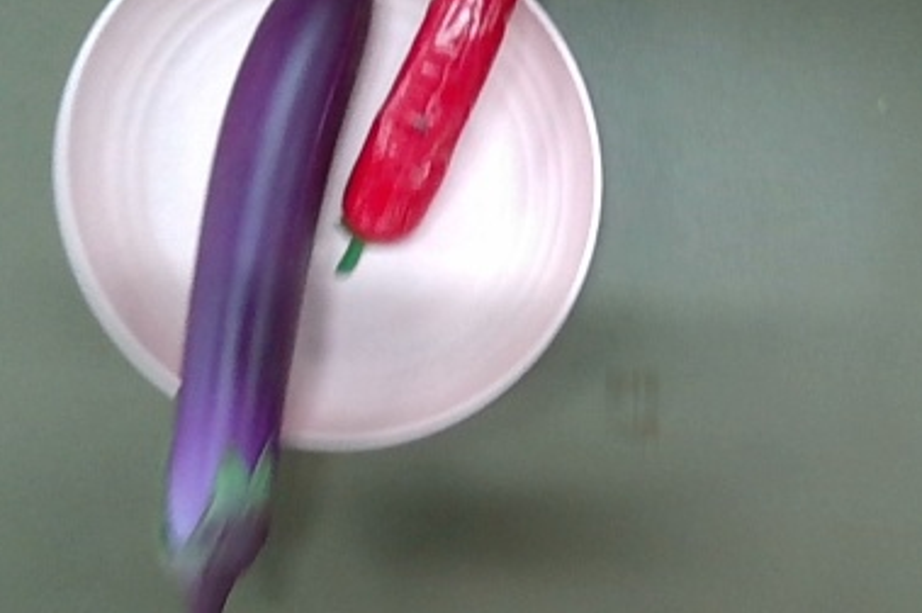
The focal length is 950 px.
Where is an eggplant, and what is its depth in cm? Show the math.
Location: (288, 100)
Edge pixels: (193, 283), (300, 305)
Apparent size = sqrt((300 - 193)**2 + (305 - 283)**2) = 109 px
Real size ~ 3.7 cm
Distance from the camera = focal length * real size / apparent size = 950 * 3.7 / 109 = 32.2 cm
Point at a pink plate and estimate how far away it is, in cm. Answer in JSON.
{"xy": [412, 341], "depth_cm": 37.5}
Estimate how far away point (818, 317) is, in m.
0.388
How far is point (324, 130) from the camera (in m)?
0.334
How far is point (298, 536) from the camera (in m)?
0.385
